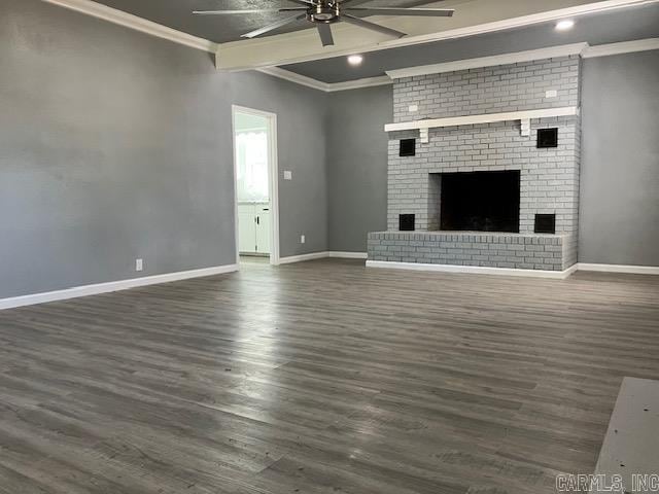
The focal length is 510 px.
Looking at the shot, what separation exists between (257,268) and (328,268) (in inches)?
38.5

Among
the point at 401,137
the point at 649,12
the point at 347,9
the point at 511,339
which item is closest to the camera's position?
the point at 511,339

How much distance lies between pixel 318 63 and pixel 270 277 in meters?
2.94

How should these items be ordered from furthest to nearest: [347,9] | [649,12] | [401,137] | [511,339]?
[401,137] → [649,12] → [347,9] → [511,339]

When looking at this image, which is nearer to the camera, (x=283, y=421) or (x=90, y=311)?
(x=283, y=421)

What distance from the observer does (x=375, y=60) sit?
6582mm

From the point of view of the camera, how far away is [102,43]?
199 inches

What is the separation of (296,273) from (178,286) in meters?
1.56

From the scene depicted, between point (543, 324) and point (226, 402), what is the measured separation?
7.86 ft

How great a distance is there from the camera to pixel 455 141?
689cm

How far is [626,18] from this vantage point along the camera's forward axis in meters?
5.13

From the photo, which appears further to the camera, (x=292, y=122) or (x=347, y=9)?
(x=292, y=122)

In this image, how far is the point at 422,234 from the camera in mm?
6758

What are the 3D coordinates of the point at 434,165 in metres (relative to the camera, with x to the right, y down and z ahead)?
(1.44, -1.13, 7.05)

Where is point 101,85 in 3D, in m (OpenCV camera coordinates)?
(-2.26, -1.59, 5.07)

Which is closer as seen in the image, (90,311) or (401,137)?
(90,311)

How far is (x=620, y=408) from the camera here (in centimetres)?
213

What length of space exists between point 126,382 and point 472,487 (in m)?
1.73

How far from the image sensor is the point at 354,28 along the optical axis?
17.5 feet

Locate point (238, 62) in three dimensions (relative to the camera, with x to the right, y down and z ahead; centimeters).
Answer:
(-109, -221, 613)

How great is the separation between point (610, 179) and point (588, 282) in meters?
1.59

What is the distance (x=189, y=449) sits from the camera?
5.94 feet

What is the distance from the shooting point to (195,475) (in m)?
1.63
